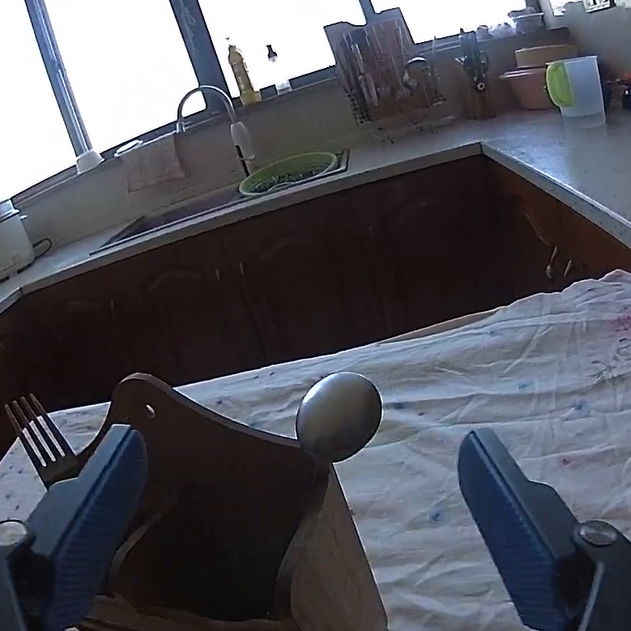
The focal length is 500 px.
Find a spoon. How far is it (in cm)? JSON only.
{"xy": [338, 416], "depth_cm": 18.5}
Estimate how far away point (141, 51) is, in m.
1.82
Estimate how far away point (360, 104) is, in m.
1.46
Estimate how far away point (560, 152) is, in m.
0.82
